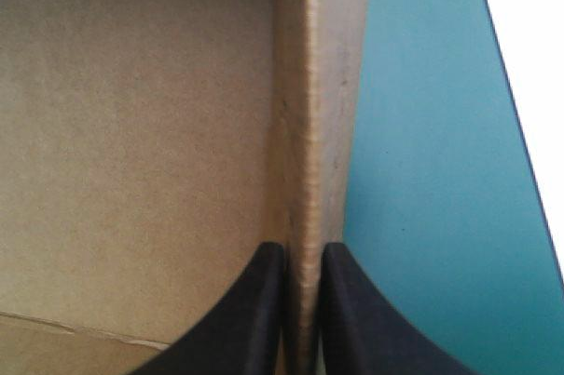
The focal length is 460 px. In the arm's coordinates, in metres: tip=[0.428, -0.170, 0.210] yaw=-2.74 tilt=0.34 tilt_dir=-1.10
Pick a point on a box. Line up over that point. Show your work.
Box: at (179, 87)
Going straight down, the gripper lands at: (302, 276)
Offset right in the picture ≈ -0.051 m
Offset up in the picture ≈ 0.056 m
Picture right, in the arm's axes = (cos(yaw), sin(yaw)) = (cos(-2.74), sin(-2.74)) = (-0.920, -0.391)
Picture up, in the arm's axes = (-sin(yaw), cos(yaw)) = (0.391, -0.920)
Move = offset right × picture right + offset up × picture up = -0.051 × (-0.920, -0.391) + 0.056 × (0.391, -0.920) = (0.069, -0.032) m
Goal = tip + move = (0.428, -0.170) + (0.069, -0.032) = (0.497, -0.202) m
Distance to move = √(0.069² + (-0.032)²) = 0.076 m
Already lined up (within 0.02 m)? 0.076 ≥ 0.02, so no
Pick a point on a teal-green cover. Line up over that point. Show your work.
Teal-green cover: at (446, 230)
Going straight down, the gripper lands at: (302, 276)
Offset right in the picture ≈ 0.080 m
Offset up in the picture ≈ -0.012 m, ignoring height (the point only appears above the landing spot because of the viewpoint)
Picture right, in the arm's axes = (cos(yaw), sin(yaw)) = (cos(-2.74), sin(-2.74)) = (-0.920, -0.391)
Picture up, in the arm's axes = (-sin(yaw), cos(yaw)) = (0.391, -0.920)
Move = offset right × picture right + offset up × picture up = 0.080 × (-0.920, -0.391) + (-0.012) × (0.391, -0.920) = (-0.078, -0.020) m
Goal = tip + move = (0.428, -0.170) + (-0.078, -0.020) = (0.350, -0.190) m
Distance to move = √((-0.078)² + (-0.020)²) = 0.081 m
Already lined up (within 0.02 m)? 0.081 ≥ 0.02, so no
